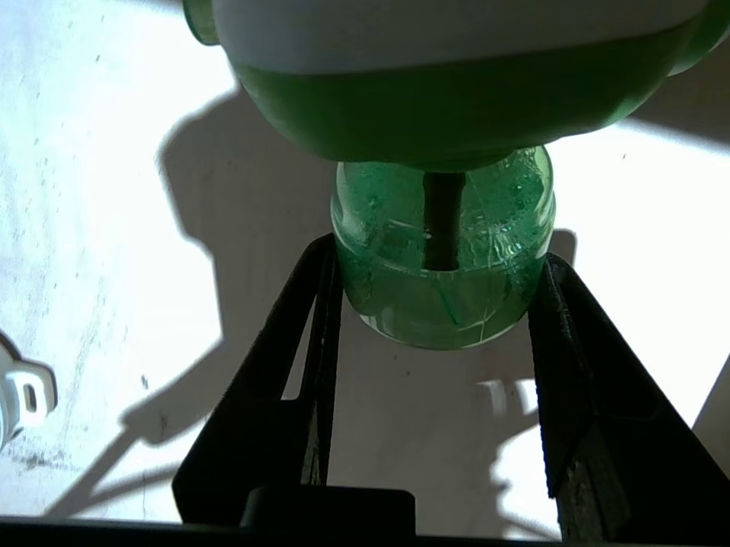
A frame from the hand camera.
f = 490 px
Weighing the spot at pixel [247, 196] against the spot at pixel [418, 216] for camera distance, the nearer is the spot at pixel [418, 216].
Comparing the spot at pixel [486, 460] and the spot at pixel [12, 412], the more distant object is the spot at pixel [486, 460].
Checking the spot at pixel [457, 325] against the spot at pixel [40, 408], the one with less depth is the spot at pixel [457, 325].
The z-distance from the camera to the spot at pixel [59, 479] is 18.2 cm.
The estimated distance from the spot at pixel [457, 325] to the spot at pixel [418, 216] is 3.0 cm.
The distance of the spot at pixel [59, 479] from the spot at pixel [486, 460] is about 15.7 cm.
